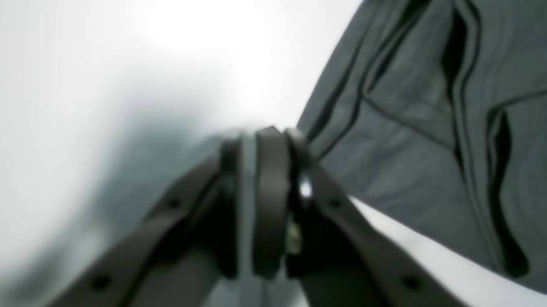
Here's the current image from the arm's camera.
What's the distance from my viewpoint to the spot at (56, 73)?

Approximately 14.5 centimetres.

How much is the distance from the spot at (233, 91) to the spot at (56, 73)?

Looks like 7.2 centimetres.

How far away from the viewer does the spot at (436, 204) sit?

Around 18.2 centimetres.

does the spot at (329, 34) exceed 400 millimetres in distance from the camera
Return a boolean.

false

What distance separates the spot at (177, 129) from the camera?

It's 15.8 centimetres away.

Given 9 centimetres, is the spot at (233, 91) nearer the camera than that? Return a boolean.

false

